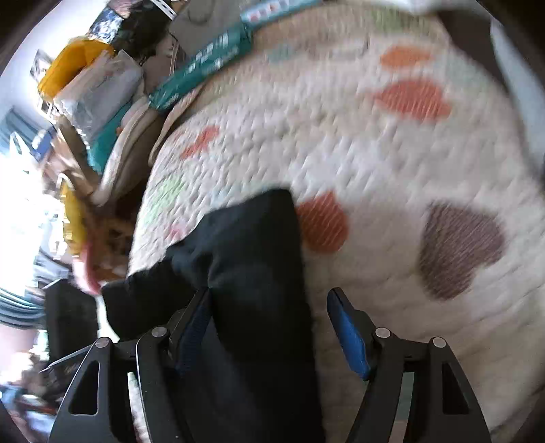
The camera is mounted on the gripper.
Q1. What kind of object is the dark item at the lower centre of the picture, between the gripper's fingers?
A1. A piece of black fabric

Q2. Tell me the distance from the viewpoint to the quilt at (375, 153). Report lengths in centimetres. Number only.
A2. 16.3

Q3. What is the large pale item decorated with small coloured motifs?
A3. A quilt or bedcover

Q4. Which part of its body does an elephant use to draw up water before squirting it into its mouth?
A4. Its trunk

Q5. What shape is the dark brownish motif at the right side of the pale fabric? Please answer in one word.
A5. Heart

